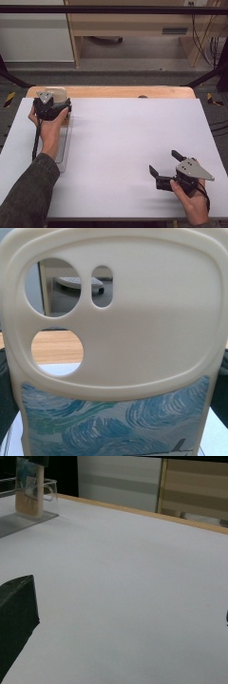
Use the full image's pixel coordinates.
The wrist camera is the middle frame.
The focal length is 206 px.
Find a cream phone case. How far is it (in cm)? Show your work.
Location: (117, 337)
Opposite edges: (5, 342), (225, 342)
Size in pixels = 225 - 5 = 220 px
True size ~ 7.7 cm
Depth = focal length * true size / size in pixels = 206 * 7.7 / 220 = 7.2 cm
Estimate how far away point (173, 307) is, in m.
0.067
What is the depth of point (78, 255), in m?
0.060
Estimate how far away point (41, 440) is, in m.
0.083
